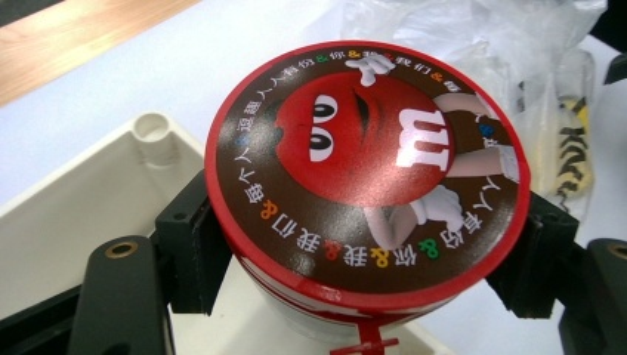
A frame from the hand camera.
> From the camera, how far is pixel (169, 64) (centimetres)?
27.7 centimetres.
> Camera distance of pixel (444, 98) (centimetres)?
8.4 centimetres.
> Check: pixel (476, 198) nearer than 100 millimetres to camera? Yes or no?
Yes.
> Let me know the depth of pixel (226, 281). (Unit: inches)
8.2 inches.
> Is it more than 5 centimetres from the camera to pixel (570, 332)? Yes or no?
Yes.
